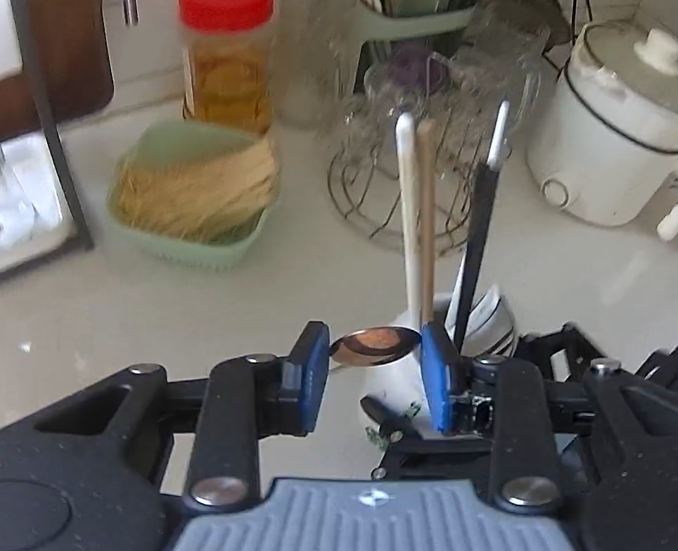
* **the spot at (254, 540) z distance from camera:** 5.5 cm
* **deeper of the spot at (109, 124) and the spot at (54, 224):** the spot at (109, 124)
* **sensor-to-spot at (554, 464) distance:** 6.7 cm
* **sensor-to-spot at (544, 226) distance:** 56.1 cm
